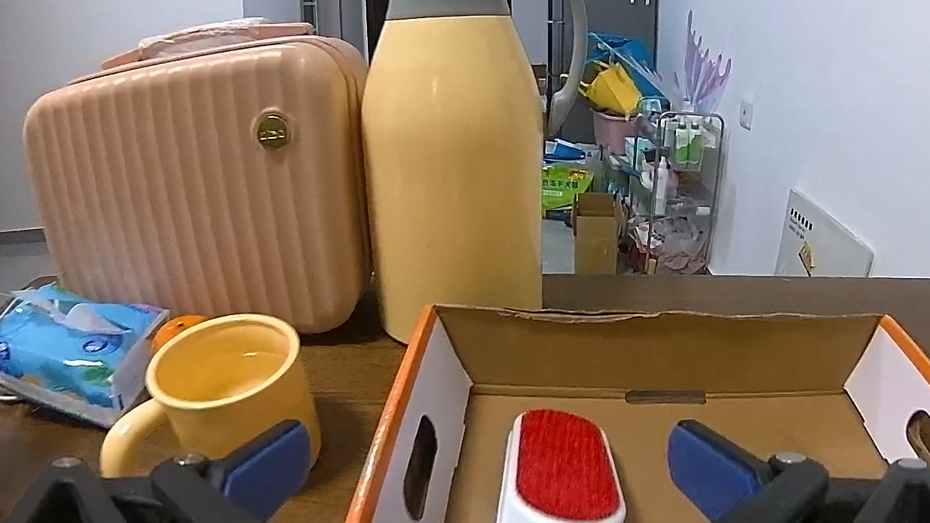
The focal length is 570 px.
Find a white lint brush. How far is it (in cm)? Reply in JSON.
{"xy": [565, 478], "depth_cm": 24.2}
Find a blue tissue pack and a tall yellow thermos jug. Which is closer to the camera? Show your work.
Blue tissue pack: at (71, 350), depth: about 31.6 cm
Tall yellow thermos jug: at (456, 146), depth: about 37.3 cm
Depths: 31.6 < 37.3
Closer: blue tissue pack
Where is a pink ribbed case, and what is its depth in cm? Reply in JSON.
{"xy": [192, 184], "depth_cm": 37.3}
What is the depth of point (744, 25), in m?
1.57
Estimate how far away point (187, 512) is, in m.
0.07
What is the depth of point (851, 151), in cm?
106.6
